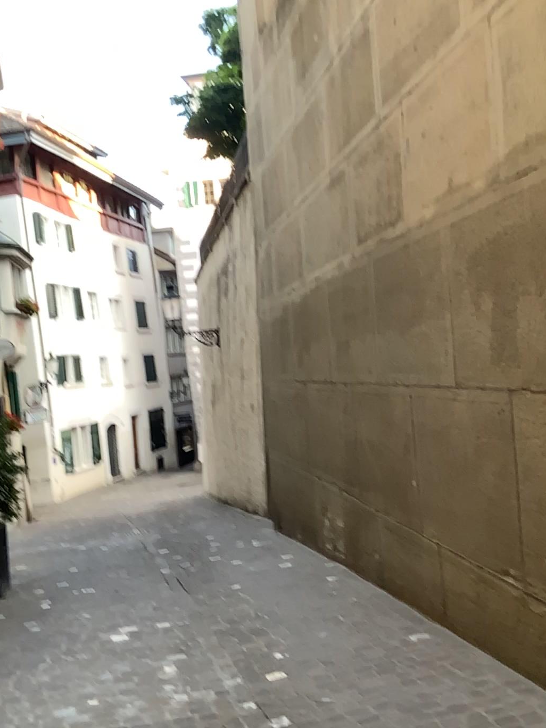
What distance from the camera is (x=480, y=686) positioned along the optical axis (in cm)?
374

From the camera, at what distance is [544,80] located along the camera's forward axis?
3.24 metres

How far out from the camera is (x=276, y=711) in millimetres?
3788

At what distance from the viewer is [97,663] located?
4.74 metres

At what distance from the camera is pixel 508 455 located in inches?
151

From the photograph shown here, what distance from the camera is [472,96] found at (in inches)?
154

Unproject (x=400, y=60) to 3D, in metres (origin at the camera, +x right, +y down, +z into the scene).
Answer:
(0.73, -1.75, 4.85)

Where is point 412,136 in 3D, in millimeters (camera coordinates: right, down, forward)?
(786, -1283, 4757)

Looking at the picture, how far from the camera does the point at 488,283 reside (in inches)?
154

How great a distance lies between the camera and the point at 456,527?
4.53 m

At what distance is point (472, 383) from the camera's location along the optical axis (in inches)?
164

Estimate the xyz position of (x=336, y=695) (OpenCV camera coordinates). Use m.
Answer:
(0.29, 1.52, 3.90)
